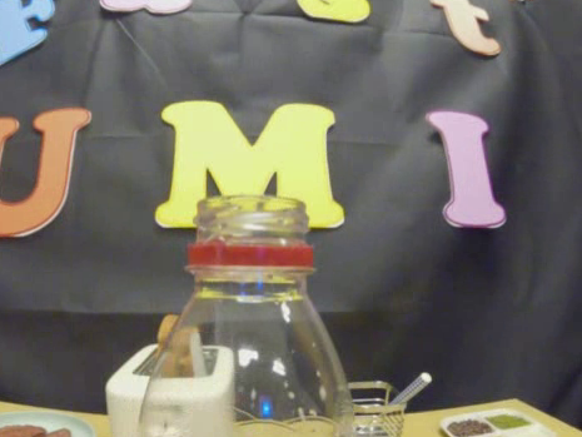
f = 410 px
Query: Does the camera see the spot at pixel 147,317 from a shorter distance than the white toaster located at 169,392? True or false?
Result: false
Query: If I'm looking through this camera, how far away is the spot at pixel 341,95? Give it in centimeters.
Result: 83 cm
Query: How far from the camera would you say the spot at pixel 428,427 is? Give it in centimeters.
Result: 51 cm
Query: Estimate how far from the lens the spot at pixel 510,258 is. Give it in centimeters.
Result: 79 cm
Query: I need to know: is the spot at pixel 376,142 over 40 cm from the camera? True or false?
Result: true
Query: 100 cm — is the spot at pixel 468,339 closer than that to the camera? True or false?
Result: true
